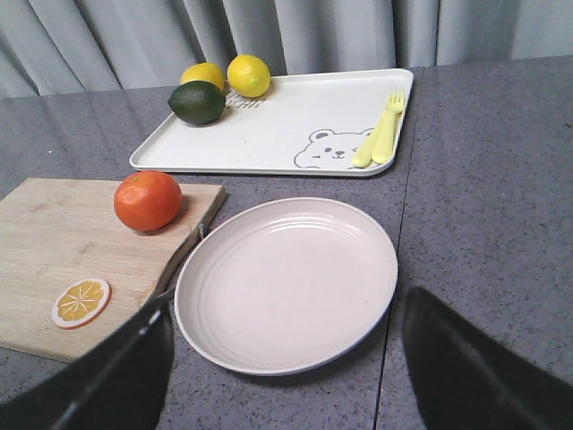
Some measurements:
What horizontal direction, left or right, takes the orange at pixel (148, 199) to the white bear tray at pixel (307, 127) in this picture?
right

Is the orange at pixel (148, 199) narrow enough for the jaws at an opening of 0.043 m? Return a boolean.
False

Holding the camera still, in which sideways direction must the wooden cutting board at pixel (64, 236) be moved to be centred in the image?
right

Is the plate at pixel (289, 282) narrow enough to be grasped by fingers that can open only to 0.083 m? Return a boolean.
False

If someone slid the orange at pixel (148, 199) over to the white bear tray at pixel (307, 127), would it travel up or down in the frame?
up

